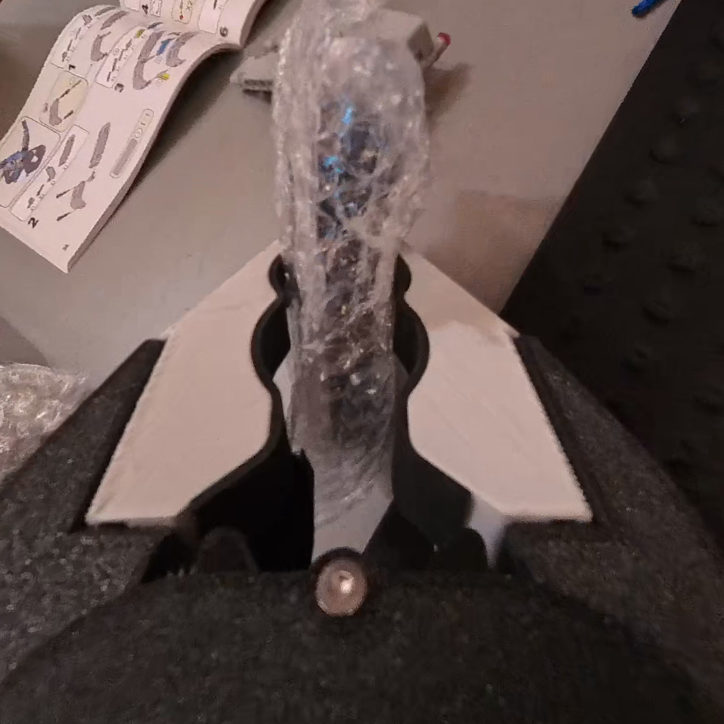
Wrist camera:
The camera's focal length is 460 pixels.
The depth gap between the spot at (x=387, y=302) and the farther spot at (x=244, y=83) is 15 cm.
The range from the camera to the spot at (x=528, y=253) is 20 cm.
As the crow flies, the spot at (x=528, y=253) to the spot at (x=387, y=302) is 13 cm.
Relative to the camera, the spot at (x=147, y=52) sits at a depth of 26 cm.
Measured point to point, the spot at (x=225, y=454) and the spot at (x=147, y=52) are 30 cm apart.
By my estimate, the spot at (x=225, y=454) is 7 cm from the camera.
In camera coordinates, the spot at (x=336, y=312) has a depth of 10 cm.
